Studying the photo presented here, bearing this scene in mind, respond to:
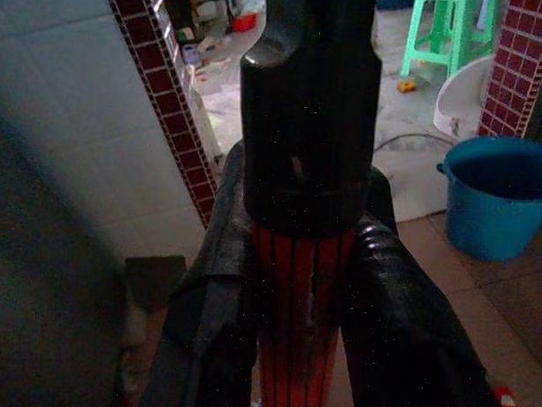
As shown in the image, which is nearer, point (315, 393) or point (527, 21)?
point (315, 393)

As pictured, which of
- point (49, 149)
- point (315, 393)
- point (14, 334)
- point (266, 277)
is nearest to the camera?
point (266, 277)

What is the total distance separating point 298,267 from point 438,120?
148.9 cm

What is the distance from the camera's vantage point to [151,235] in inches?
38.55

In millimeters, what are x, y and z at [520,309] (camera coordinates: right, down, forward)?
(585, 248, 849)

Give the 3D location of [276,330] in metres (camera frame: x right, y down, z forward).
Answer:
(0.001, 0.028, 0.080)

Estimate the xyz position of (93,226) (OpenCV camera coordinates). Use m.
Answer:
(-0.453, 0.060, 0.924)

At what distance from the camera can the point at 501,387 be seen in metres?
0.73

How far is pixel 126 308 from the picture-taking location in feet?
3.09

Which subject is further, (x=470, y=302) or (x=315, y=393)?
(x=470, y=302)

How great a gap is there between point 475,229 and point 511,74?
1.456ft

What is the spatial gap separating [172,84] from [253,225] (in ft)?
2.36

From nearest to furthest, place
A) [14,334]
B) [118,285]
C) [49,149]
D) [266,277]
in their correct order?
[266,277] < [14,334] < [49,149] < [118,285]

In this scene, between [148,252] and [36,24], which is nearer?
[36,24]

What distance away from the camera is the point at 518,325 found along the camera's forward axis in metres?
0.83

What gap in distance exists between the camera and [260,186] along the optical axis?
61mm

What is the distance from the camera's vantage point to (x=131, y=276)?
3.296 feet

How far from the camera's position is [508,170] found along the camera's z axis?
96.2 cm

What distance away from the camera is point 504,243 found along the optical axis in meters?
0.89

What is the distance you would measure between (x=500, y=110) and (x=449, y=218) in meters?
0.37

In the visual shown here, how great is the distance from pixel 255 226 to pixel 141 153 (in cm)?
80.8

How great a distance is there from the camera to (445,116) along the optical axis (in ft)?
4.39

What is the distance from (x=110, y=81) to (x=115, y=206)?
32.6cm
